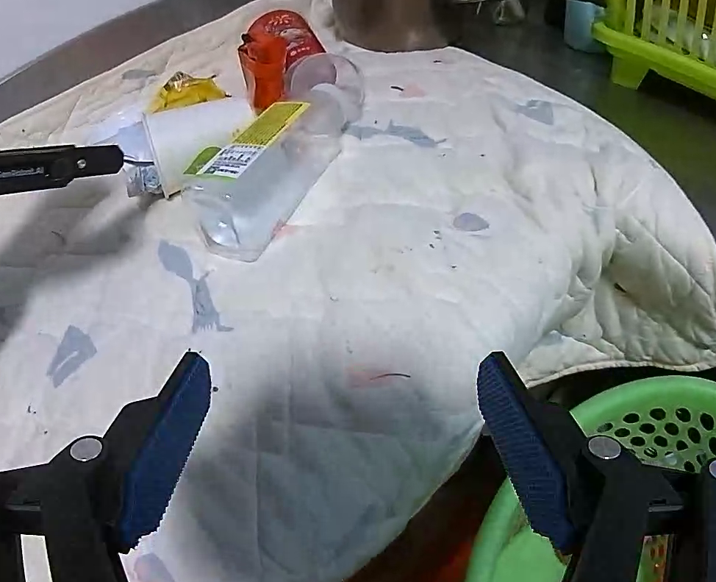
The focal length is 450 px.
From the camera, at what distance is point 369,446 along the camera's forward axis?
19.9cm

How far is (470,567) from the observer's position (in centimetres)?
21.1

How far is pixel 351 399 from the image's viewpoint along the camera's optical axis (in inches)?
8.33

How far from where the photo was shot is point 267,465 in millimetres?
193

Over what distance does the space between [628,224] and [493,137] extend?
0.128 meters

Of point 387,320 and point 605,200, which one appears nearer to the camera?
point 387,320

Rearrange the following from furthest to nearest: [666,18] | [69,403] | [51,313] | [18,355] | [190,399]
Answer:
[666,18], [51,313], [18,355], [69,403], [190,399]

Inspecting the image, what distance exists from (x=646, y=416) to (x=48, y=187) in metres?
0.402

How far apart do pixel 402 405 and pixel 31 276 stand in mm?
299

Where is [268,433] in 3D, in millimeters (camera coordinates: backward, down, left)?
(-203, 67, 41)

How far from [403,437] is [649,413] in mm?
200

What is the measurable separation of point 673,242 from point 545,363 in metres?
0.181

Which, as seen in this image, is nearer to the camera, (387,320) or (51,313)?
(387,320)

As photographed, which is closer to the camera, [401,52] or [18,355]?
[18,355]

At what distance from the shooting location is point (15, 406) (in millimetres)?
217

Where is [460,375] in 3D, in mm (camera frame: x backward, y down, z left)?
(-219, 43, -51)

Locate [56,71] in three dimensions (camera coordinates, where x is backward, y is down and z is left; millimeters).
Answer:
(-395, -248, 354)

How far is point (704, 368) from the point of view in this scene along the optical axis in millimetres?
311

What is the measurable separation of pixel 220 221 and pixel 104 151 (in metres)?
0.089

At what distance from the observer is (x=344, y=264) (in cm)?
26.8

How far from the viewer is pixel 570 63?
45.5cm

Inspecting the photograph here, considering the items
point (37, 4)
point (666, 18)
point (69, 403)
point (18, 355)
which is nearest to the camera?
point (69, 403)

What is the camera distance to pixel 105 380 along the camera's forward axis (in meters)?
0.229
